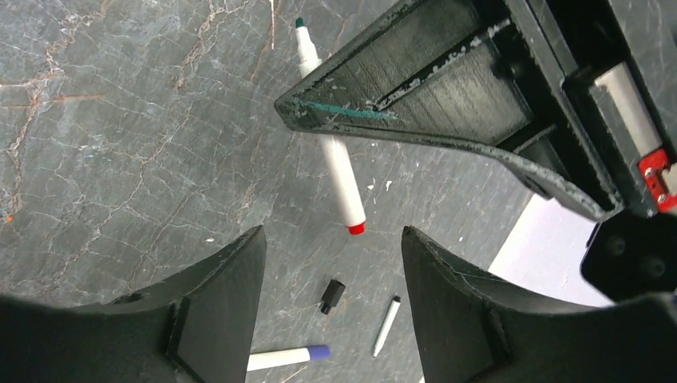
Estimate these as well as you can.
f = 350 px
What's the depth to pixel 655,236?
~132 millimeters.

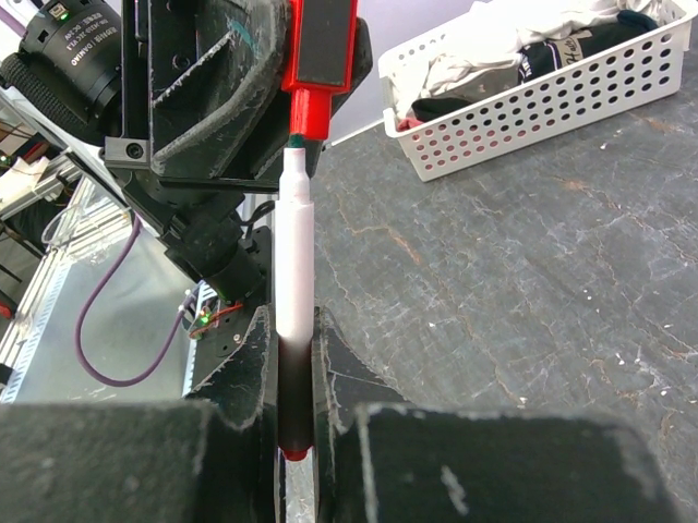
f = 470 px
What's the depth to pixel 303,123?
~106 millimeters.

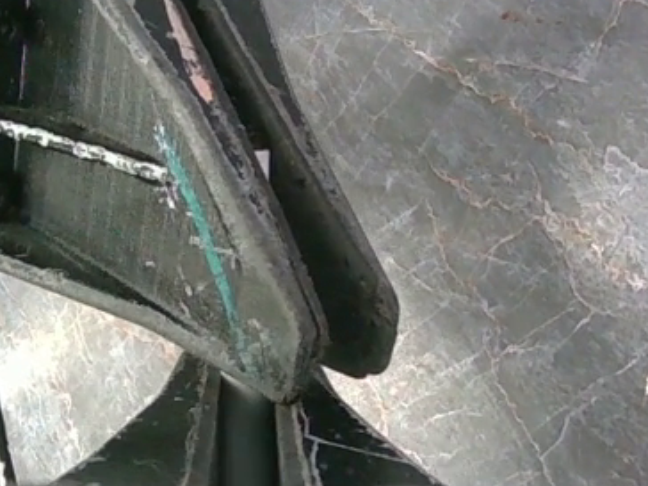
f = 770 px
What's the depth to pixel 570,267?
~205 millimeters.

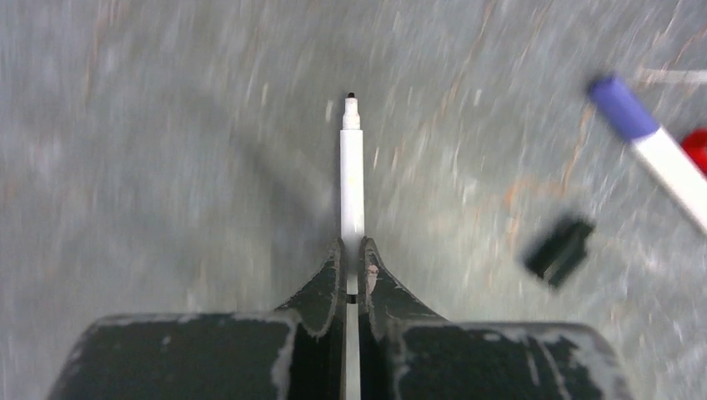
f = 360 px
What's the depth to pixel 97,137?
~135 millimeters.

